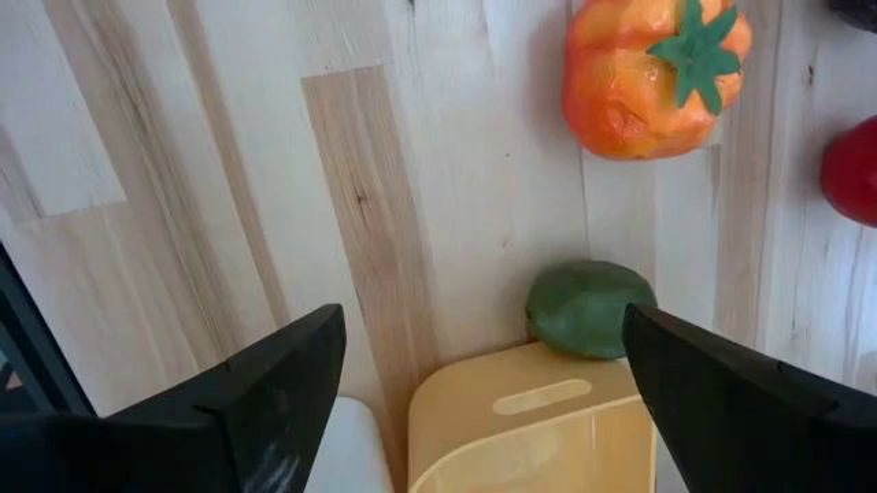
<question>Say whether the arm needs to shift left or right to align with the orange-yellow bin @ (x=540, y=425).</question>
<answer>right</answer>
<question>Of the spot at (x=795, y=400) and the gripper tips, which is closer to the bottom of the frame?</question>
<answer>the spot at (x=795, y=400)</answer>
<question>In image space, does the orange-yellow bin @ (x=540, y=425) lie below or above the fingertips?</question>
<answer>below</answer>
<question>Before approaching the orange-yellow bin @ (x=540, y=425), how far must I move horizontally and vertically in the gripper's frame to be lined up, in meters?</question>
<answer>right: 0.030 and down: 0.080</answer>
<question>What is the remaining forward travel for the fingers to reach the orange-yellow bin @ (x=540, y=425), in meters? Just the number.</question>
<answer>0.054</answer>
